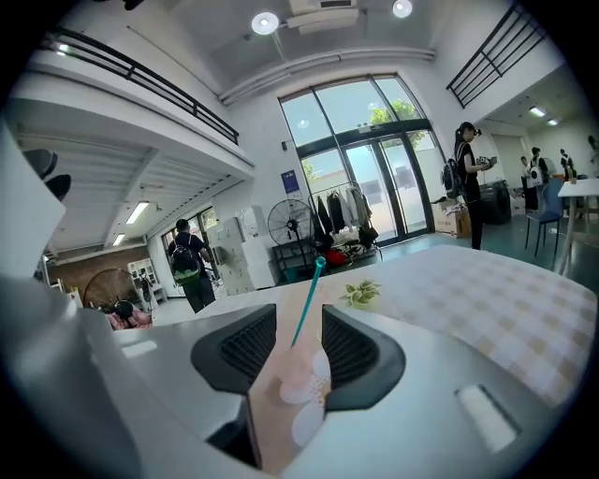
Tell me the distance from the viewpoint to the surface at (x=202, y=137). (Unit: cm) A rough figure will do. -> 151 cm.
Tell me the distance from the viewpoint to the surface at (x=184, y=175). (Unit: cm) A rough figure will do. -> 219 cm.
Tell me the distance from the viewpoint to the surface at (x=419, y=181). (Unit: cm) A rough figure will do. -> 253 cm.
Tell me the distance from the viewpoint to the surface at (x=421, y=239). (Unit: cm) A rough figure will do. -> 251 cm.
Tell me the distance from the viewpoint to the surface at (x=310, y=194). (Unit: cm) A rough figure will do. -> 291 cm.
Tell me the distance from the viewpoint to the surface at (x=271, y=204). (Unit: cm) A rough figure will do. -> 298 cm.
